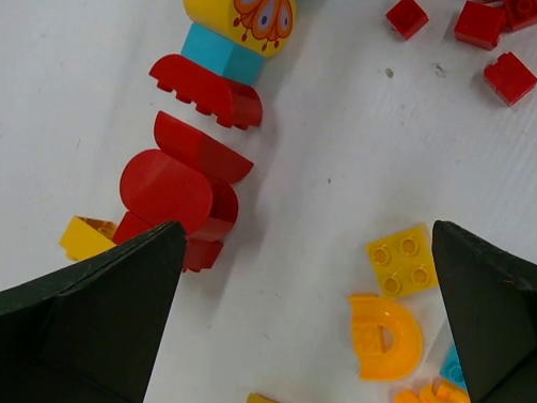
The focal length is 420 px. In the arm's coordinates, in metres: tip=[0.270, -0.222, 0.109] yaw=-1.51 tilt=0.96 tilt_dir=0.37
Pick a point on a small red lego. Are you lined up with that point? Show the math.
Small red lego: at (508, 77)
Where the gripper would land if it went straight down: (379, 214)
Offset right in the picture ≈ 0.067 m
Offset up in the picture ≈ 0.066 m
Picture right, in the arm's axes = (cos(yaw), sin(yaw)) = (cos(-1.51), sin(-1.51)) = (0.061, -0.998)
Picture up, in the arm's axes = (-sin(yaw), cos(yaw)) = (0.998, 0.061)
Move = offset right × picture right + offset up × picture up = 0.067 × (0.061, -0.998) + 0.066 × (0.998, 0.061) = (0.070, -0.063) m
New position = tip + move = (0.270, -0.222) + (0.070, -0.063) = (0.340, -0.285) m
Distance to move = √(0.070² + (-0.063)²) = 0.094 m
Lined up (within 0.02 m)? 0.094 ≥ 0.02, so no
